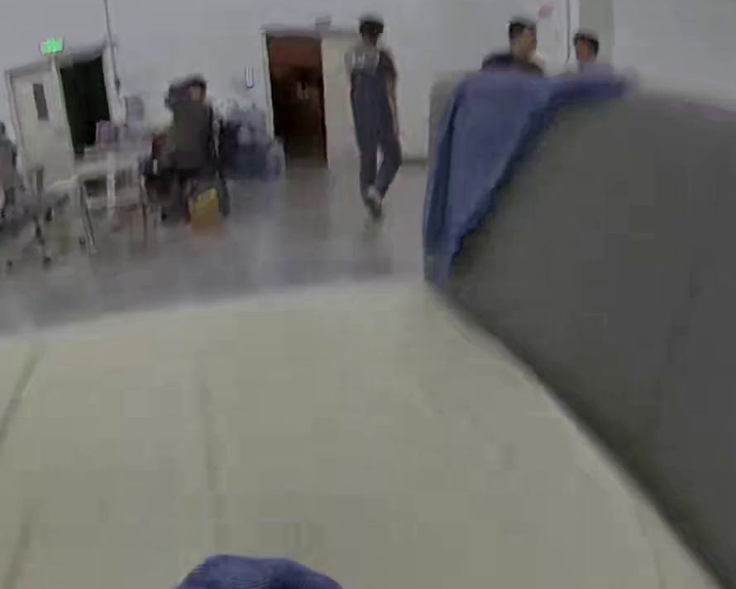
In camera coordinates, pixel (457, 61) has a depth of 696.2 cm.
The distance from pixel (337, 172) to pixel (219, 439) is 615.4 cm.
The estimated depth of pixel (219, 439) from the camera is 60.1 cm.
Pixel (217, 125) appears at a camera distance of 382.6 cm.
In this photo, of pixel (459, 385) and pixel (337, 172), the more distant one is pixel (337, 172).
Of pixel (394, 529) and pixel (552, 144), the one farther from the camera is pixel (552, 144).
